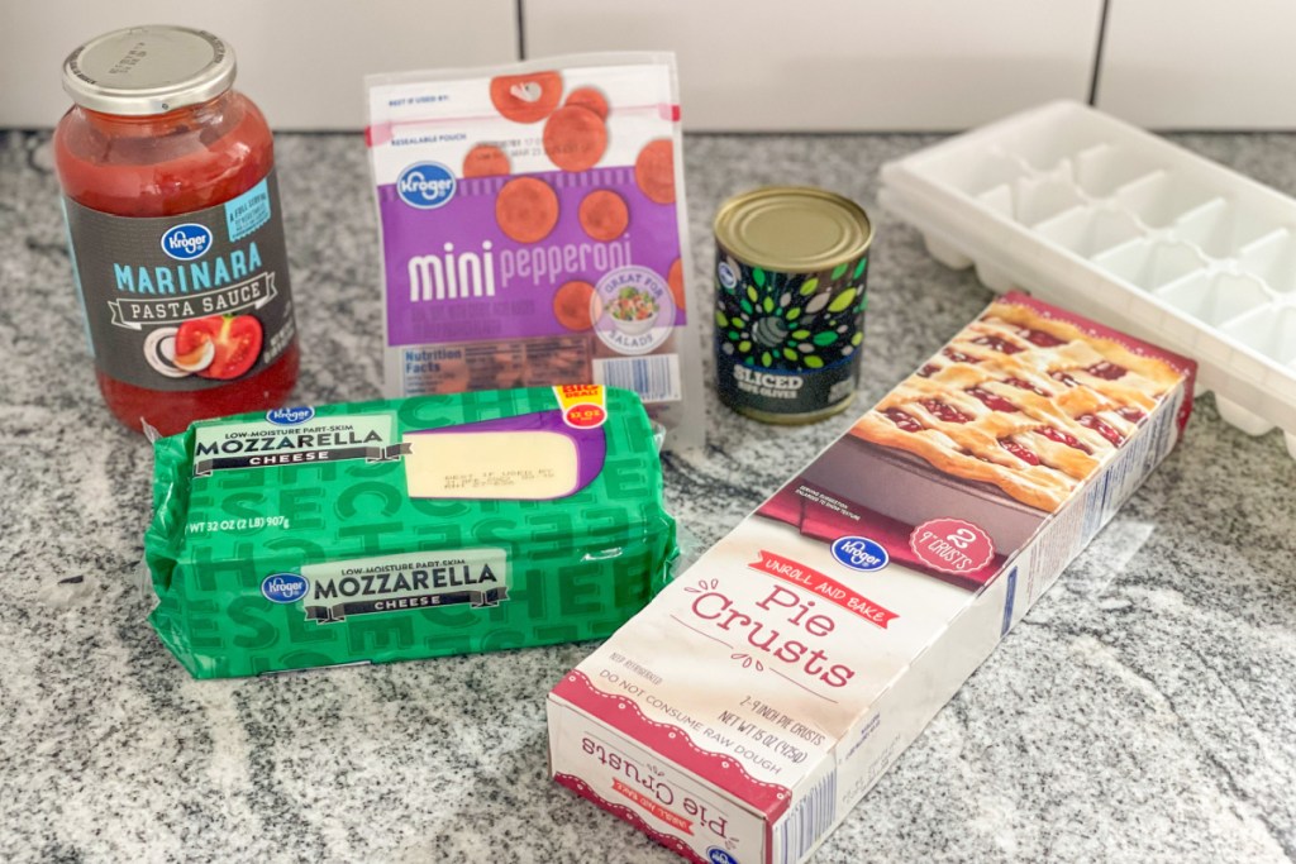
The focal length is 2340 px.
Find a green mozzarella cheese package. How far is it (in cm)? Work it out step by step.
Position in the image: (405, 530)
Edge pixels: (148, 557), (661, 499)
Apparent span = sqrt((661 - 148)**2 + (557 - 499)**2) = 516 px
Actual span ~ 18.7 cm
Depth = focal length * actual span / apparent span = 2340 * 18.7 / 516 = 84.8 cm
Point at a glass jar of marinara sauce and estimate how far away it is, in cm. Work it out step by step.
Position in the image: (175, 228)
Edge pixels: (141, 30), (206, 415)
Apparent span = sqrt((206 - 141)**2 + (415 - 30)**2) = 390 px
Actual span ~ 14.9 cm
Depth = focal length * actual span / apparent span = 2340 * 14.9 / 390 = 89.4 cm
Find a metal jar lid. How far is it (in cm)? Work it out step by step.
Position in the image: (148, 70)
Edge pixels: (63, 77), (233, 62)
Apparent span = sqrt((233 - 63)**2 + (77 - 62)**2) = 171 px
Actual span ~ 6.3 cm
Depth = focal length * actual span / apparent span = 2340 * 6.3 / 171 = 86.2 cm
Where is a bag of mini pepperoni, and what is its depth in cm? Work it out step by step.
Position in the image: (537, 232)
Edge pixels: (451, 72), (668, 445)
Apparent span = sqrt((668 - 451)**2 + (445 - 72)**2) = 432 px
Actual span ~ 17.3 cm
Depth = focal length * actual span / apparent span = 2340 * 17.3 / 432 = 93.7 cm
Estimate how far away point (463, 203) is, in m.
0.933
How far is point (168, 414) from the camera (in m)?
0.934
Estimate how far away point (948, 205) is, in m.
1.024
